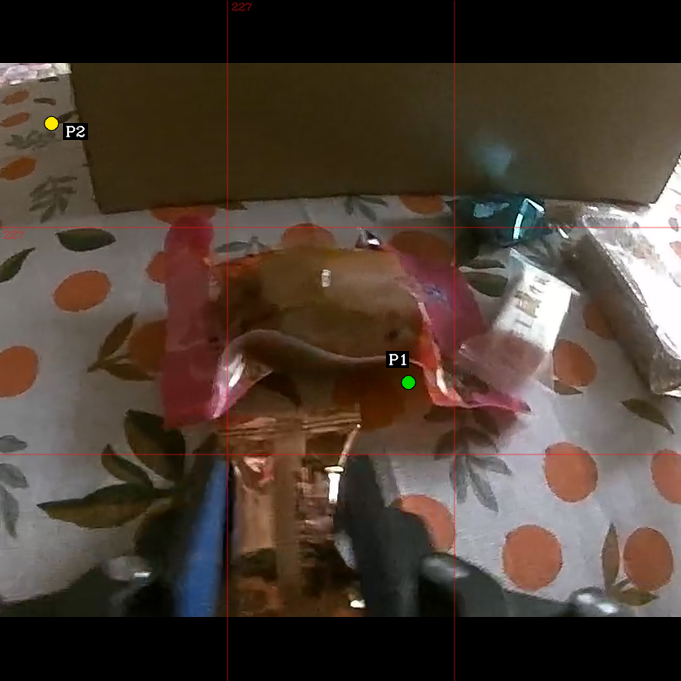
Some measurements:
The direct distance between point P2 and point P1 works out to 24.9 cm.
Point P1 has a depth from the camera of 15.4 cm.
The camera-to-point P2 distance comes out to 24.2 cm.
